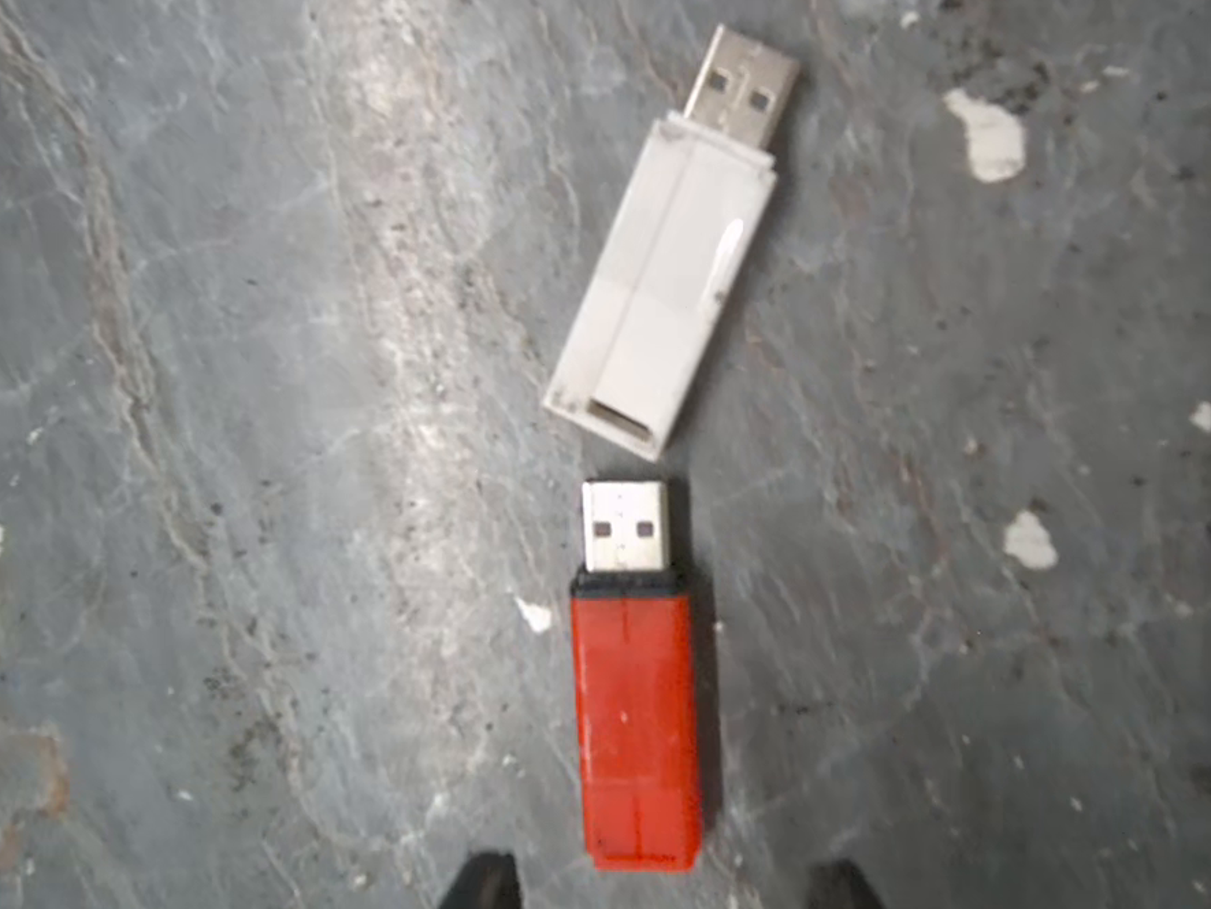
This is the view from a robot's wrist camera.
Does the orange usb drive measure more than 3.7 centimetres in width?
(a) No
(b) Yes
(a)
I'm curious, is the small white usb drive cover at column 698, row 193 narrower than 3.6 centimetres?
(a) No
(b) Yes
(b)
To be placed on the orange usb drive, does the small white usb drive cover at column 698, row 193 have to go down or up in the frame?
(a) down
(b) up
(a)
